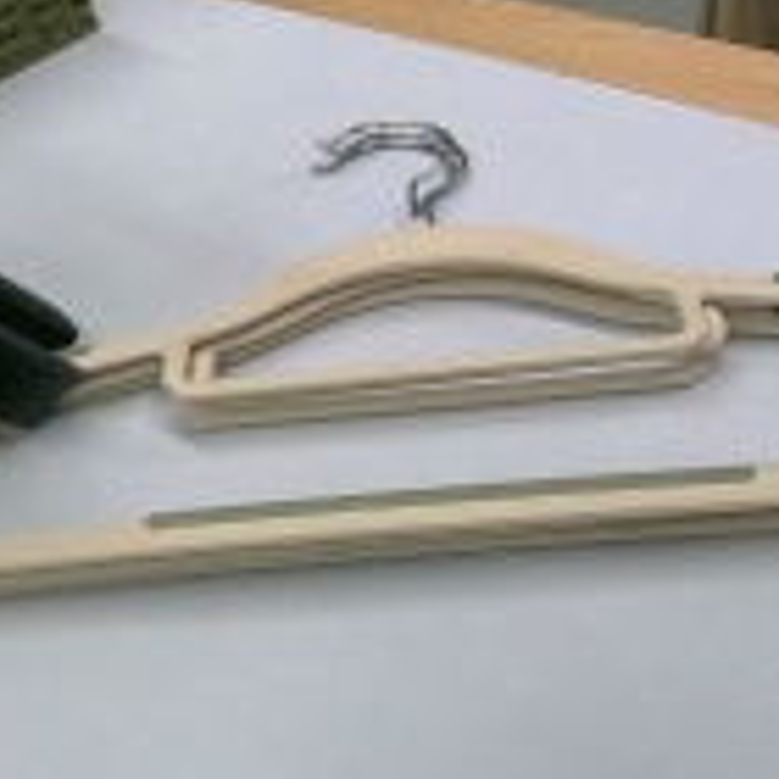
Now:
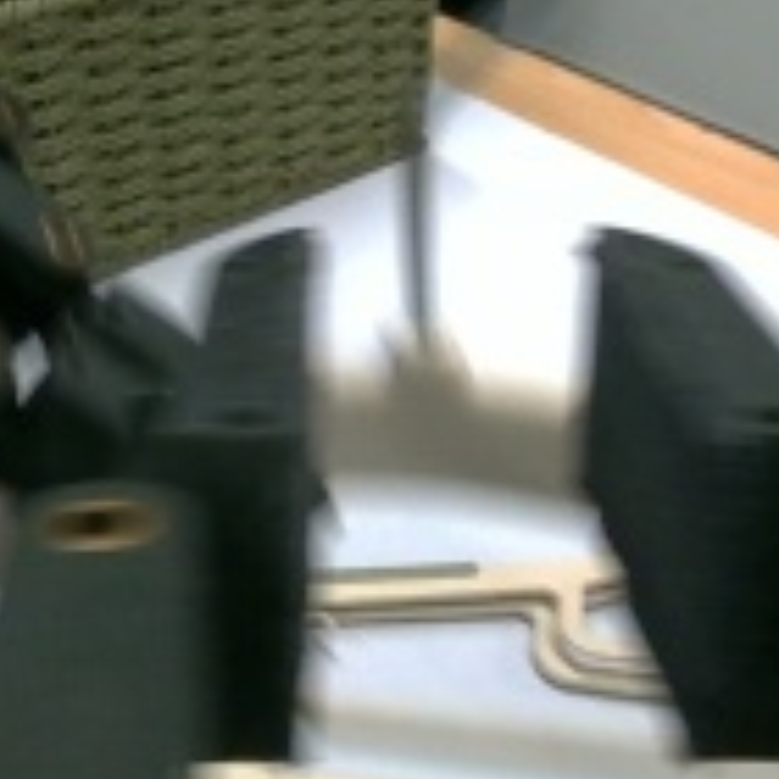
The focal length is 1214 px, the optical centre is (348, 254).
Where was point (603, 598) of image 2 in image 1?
[245, 354]
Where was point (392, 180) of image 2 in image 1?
[67, 62]
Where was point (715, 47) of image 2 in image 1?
out of view
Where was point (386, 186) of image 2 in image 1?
[62, 67]
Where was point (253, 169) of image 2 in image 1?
out of view
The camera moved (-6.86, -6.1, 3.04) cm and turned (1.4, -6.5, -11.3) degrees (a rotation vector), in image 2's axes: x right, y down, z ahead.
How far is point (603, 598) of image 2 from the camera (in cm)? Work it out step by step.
In image 1: (245, 354)
Lens distortion: small
Without the rotation = (245, 354) rotated by (-1.4, 6.5, 11.3) degrees = (362, 375)
Disparity in x = 362 − 603 = -241 px
Pixels from centre = 362 − 348 = 14 px
Depth = (focal length × move right − pixels from centre × move ahead) / disparity = (1214 × (-6.86) − 14 × 3.04) / (-241) = (-8328.04 − 42.56) / (-241) = -8370.6 / (-241) = 34.7 cm
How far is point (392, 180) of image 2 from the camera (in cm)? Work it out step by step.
In image 1: (67, 62)
Lens distortion: small
Without the rotation = (67, 62) rotated by (-1.4, 6.5, 11.3) degrees = (248, 58)
Disparity in x = 248 − 392 = -144 px
Pixels from centre = 248 − 348 = -100 px
Depth = (focal length × move right − pixels from centre × move ahead) / disparity = (1214 × (-6.86) − (-100) × 3.04) / (-144) = (-8328.04 − (-304)) / (-144) = -8024.04 / (-144) = 55.7 cm
